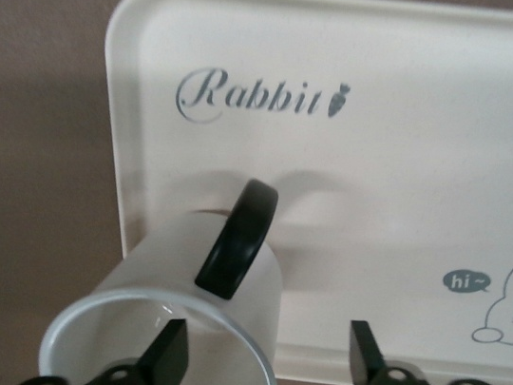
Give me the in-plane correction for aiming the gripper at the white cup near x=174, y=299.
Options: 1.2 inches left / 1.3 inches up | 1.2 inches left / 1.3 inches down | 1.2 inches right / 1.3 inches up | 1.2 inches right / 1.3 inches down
1.2 inches left / 1.3 inches up
